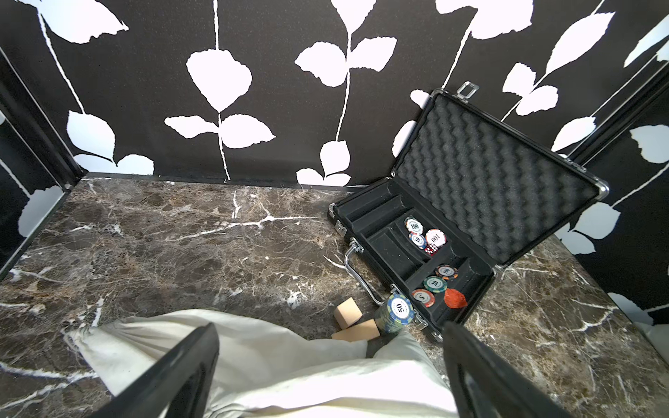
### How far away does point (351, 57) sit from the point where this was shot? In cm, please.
roughly 40.8 cm

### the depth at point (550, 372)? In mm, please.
roughly 389 mm

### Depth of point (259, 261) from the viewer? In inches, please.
roughly 16.3 in

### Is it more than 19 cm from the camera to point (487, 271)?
yes

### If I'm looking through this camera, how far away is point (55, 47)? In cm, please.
roughly 34.0 cm

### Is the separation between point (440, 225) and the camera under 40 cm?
no

